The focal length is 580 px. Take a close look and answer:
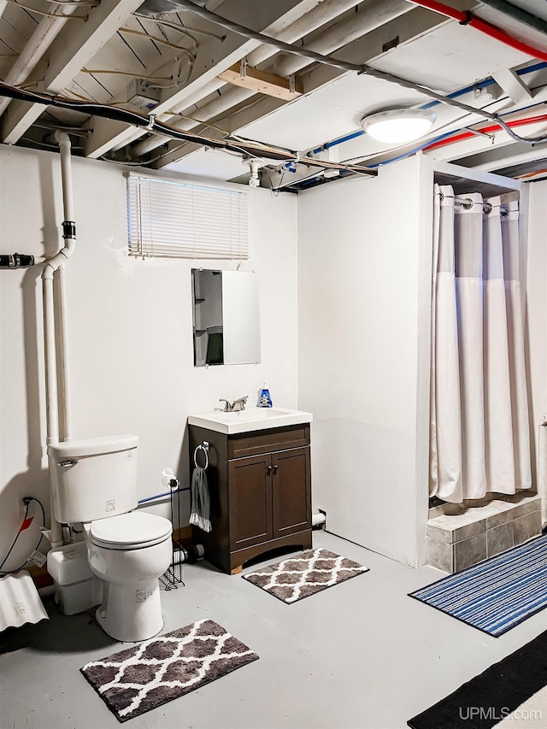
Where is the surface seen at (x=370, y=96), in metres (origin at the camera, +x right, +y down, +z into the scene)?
(0.42, -1.16, 2.53)

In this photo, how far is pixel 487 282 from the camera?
3.73 m

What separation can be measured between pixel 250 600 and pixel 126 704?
37.9 inches

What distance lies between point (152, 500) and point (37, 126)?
87.4 inches

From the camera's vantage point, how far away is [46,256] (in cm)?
317

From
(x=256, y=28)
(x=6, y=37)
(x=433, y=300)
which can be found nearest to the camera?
(x=256, y=28)

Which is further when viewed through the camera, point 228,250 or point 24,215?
point 228,250

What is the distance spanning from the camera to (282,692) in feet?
7.59

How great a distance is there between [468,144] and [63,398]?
264 centimetres

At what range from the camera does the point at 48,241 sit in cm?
321

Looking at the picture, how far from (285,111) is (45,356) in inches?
69.1

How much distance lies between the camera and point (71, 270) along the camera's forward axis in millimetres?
3281

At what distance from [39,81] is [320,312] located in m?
2.27

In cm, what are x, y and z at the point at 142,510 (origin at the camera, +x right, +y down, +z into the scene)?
(-81, 90, 358)

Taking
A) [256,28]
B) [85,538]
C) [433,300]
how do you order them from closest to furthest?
1. [256,28]
2. [85,538]
3. [433,300]

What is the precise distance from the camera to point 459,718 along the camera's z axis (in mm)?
2143

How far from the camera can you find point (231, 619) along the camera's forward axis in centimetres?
289

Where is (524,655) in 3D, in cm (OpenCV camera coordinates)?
(109, 127, 253)

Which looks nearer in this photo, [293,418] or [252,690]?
[252,690]

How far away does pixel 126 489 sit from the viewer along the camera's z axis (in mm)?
3152

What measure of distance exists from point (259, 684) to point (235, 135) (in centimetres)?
252

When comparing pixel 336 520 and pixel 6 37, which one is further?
pixel 336 520

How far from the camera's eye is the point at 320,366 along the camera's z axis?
411 centimetres
